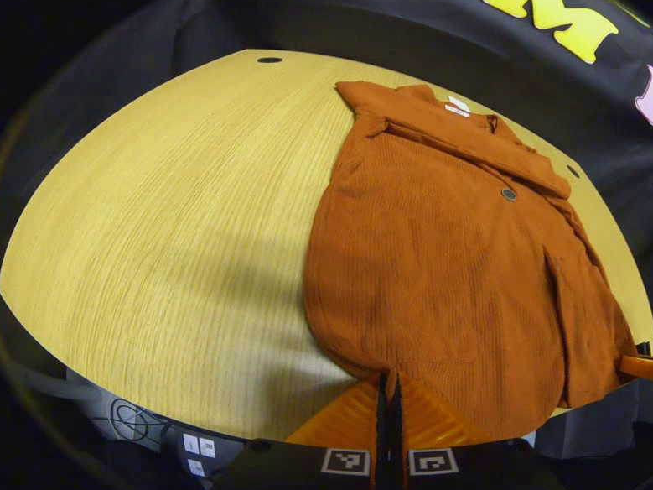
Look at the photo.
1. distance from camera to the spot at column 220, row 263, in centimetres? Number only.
17.3
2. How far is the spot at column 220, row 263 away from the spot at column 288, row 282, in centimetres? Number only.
5.0
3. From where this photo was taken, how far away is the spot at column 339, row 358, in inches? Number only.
5.9
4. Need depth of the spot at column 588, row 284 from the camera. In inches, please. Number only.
8.2
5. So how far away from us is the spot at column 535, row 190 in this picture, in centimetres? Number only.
28.3
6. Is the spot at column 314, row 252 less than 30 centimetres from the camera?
Yes
